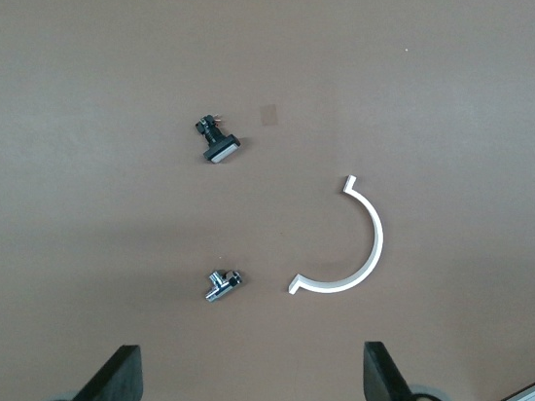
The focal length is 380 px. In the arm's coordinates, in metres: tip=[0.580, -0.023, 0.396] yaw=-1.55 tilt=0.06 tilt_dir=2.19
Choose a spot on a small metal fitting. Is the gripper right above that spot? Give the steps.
Small metal fitting: at (224, 280)
Spot straight below the gripper: (284, 218)
Gap right in the image ≈ -0.092 m
Gap up in the image ≈ -0.090 m
Image right, in the arm's axes = (cos(yaw), sin(yaw)) = (cos(-1.55), sin(-1.55)) = (0.021, -1.000)
Image up, in the arm's axes = (-sin(yaw), cos(yaw)) = (1.000, 0.021)
Move = gap right * image right + gap up * image up = -0.092 * (0.021, -1.000) + (-0.090) * (1.000, 0.021) = (-0.092, 0.090) m
New position = tip + move = (0.580, -0.023) + (-0.092, 0.090) = (0.488, 0.067) m
Length of the move = sqrt((-0.092)^2 + 0.090^2) = 0.129 m
Lined up (within 0.02 m)? 0.129 >= 0.02, so no
